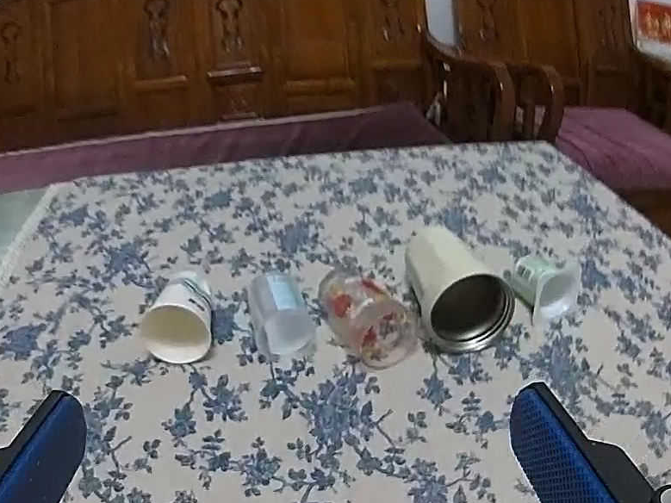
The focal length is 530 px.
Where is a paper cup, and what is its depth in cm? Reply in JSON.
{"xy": [173, 327], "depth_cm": 50.1}
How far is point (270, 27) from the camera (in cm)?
149.1
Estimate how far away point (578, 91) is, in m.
1.600
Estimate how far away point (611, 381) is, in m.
0.449
